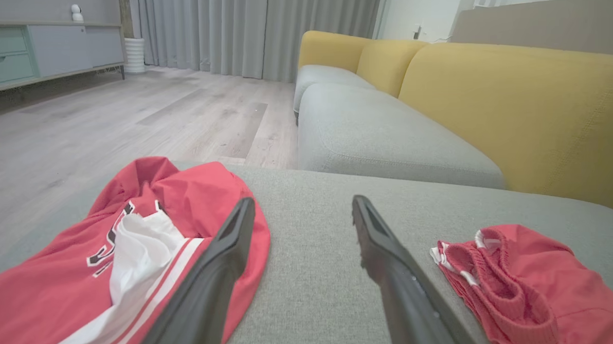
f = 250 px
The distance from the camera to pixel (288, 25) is 3.322 metres.
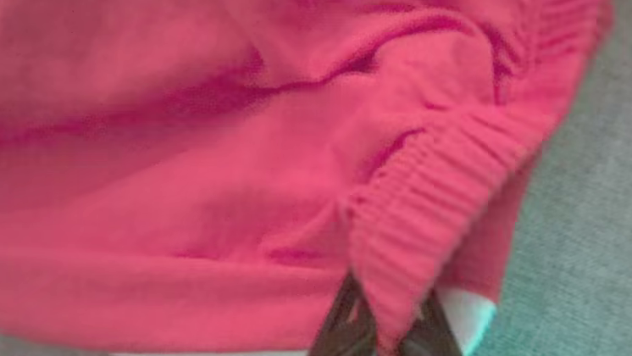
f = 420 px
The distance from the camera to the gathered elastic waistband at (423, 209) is 0.080 metres.
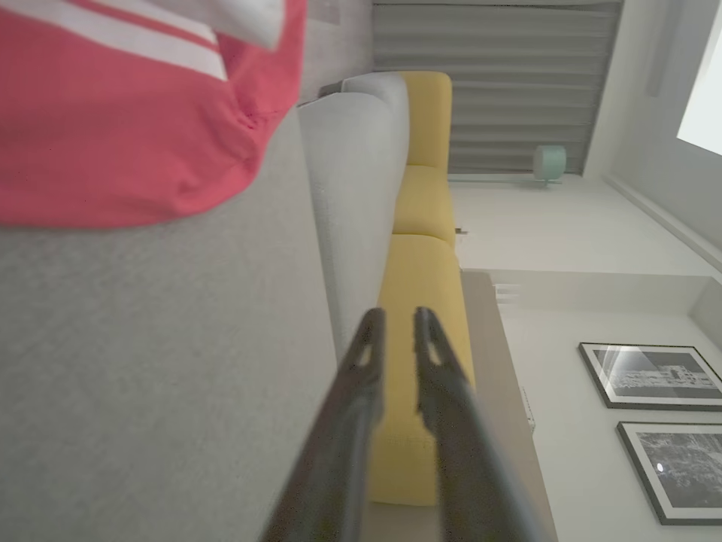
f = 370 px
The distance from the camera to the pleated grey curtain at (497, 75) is 3.252 metres.
